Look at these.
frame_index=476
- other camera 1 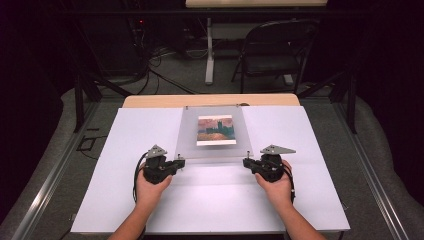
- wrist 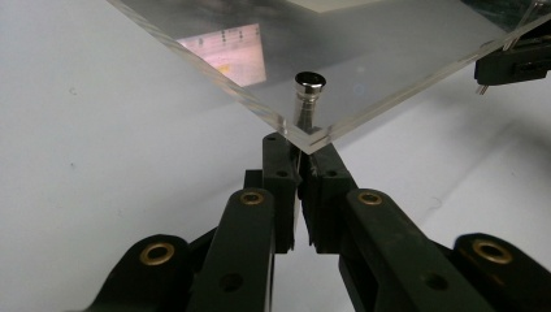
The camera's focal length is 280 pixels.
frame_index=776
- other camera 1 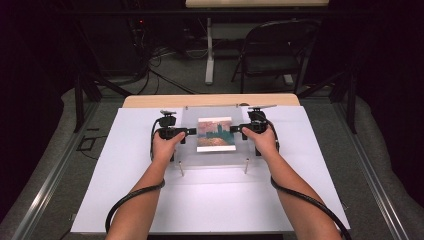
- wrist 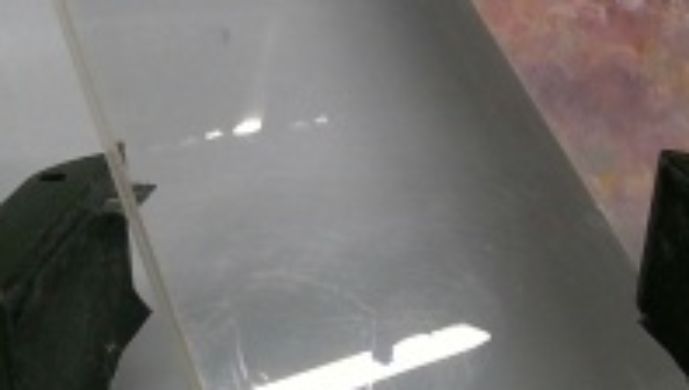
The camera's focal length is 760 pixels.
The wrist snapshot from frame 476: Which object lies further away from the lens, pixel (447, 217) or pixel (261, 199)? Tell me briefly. Probably pixel (447, 217).
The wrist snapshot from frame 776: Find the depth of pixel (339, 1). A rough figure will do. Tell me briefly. 16 centimetres.
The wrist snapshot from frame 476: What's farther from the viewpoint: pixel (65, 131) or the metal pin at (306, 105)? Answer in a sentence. Pixel (65, 131) is further away.
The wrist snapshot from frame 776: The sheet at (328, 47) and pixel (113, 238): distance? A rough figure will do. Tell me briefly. Roughly 8 centimetres in a straight line.
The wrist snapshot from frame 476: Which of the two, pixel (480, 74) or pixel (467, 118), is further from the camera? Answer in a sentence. Pixel (467, 118) is the more distant one.
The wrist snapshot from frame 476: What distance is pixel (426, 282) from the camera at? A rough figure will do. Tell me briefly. About 5 centimetres.
